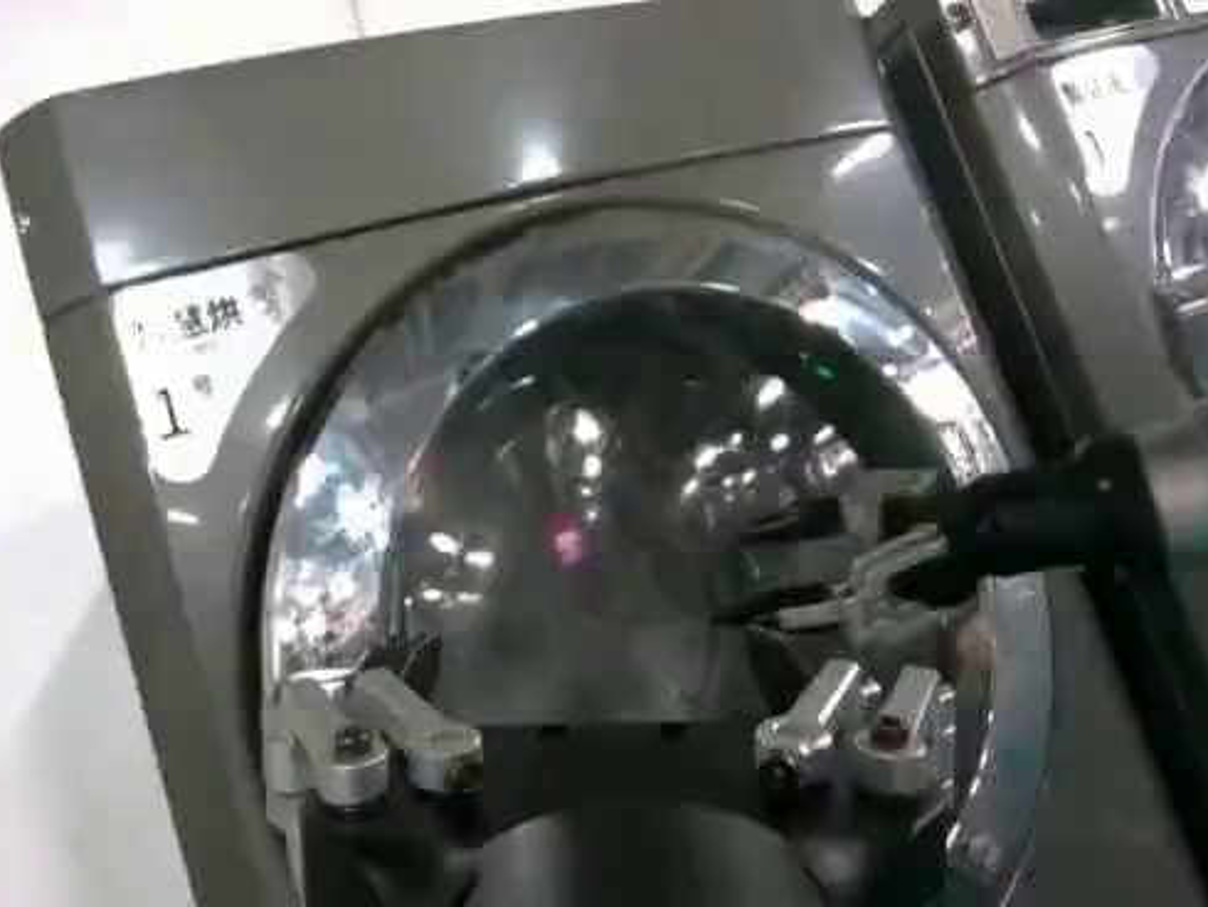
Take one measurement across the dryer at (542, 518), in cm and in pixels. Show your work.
Actual size ≈ 65.3 cm
Edges: (123, 630), (1010, 395)
Apparent size = √((1010 - 123)² + (630 - 395)²) = 918 px
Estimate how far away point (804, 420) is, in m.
0.604
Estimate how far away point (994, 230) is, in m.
0.709
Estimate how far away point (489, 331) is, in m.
0.514
